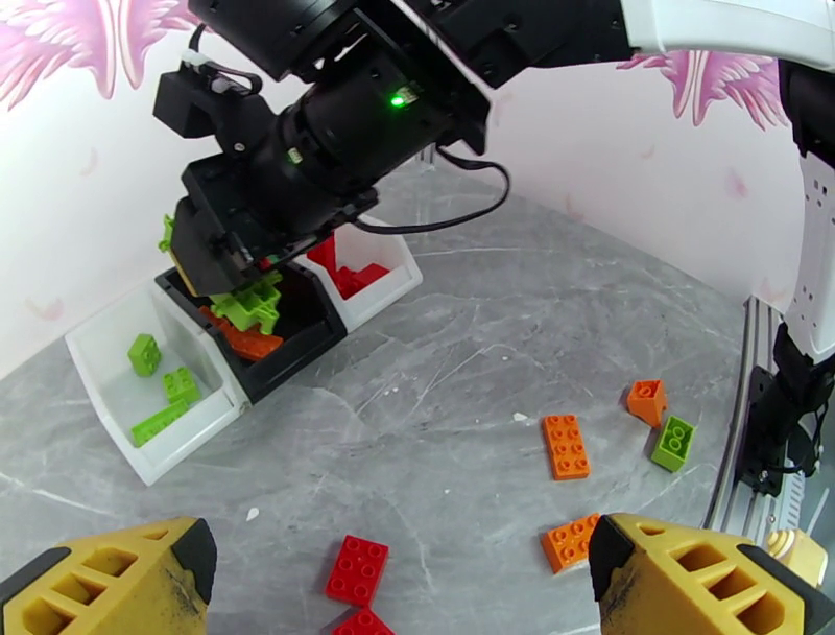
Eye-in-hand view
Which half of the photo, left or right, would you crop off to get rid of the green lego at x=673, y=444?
Right
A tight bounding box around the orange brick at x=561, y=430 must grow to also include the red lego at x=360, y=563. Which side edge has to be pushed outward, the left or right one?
Left
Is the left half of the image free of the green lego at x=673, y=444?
Yes
